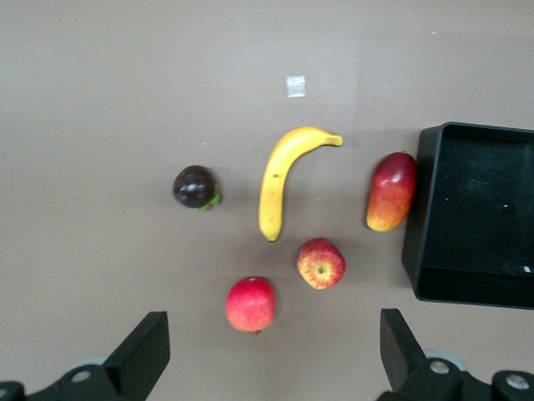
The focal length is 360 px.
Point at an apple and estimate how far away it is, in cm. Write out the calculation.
Location: (320, 261)
Opposite edges: (302, 245), (338, 281)
Apparent size = √((338 - 302)² + (281 - 245)²) = 51 px
Real size ≈ 7.4 cm
Distance from the camera = focal length × real size / apparent size = 360 × 7.4 / 51 = 52.2 cm
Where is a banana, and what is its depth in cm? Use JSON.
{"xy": [301, 140], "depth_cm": 50.9}
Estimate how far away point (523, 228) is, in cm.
56.8
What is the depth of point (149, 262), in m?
0.574
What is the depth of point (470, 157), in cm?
55.0
